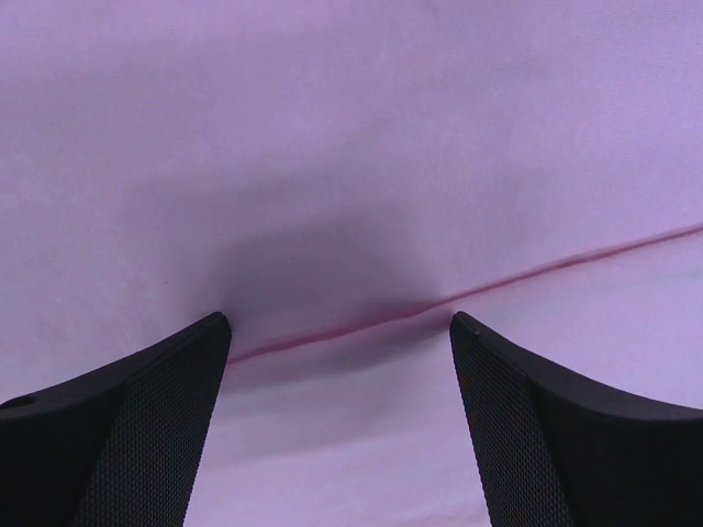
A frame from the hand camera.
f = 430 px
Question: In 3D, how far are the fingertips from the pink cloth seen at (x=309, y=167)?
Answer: 5.3 cm

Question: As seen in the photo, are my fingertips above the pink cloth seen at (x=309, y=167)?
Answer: no

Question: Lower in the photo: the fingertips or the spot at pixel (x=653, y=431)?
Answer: the spot at pixel (x=653, y=431)

